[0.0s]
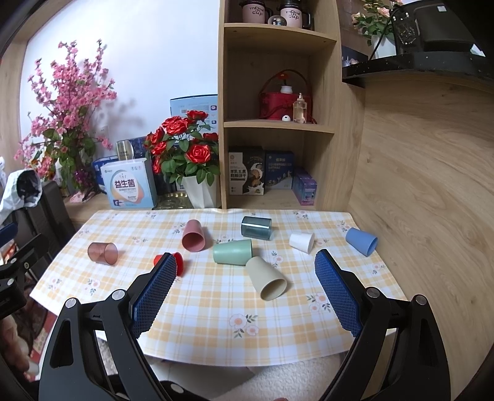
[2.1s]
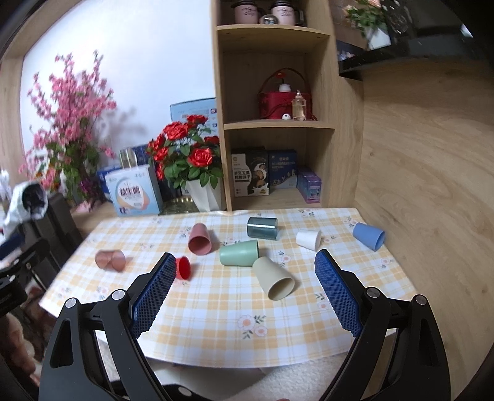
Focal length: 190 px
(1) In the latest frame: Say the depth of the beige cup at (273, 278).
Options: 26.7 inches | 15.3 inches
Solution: 15.3 inches
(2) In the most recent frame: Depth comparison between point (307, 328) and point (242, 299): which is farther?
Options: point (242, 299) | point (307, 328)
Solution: point (242, 299)
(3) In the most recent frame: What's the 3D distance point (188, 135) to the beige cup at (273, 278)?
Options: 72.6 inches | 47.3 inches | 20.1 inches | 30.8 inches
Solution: 20.1 inches
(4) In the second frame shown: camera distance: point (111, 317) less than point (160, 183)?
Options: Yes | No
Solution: Yes
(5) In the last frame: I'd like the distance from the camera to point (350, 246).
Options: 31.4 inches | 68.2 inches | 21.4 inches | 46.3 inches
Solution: 21.4 inches
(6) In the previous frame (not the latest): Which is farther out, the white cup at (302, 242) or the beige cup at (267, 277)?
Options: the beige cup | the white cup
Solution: the white cup
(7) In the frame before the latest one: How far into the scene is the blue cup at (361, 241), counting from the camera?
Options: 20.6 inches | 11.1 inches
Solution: 20.6 inches
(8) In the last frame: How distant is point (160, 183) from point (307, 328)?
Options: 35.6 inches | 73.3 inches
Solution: 35.6 inches
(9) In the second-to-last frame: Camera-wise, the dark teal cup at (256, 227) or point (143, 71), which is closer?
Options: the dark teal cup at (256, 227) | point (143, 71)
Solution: the dark teal cup at (256, 227)
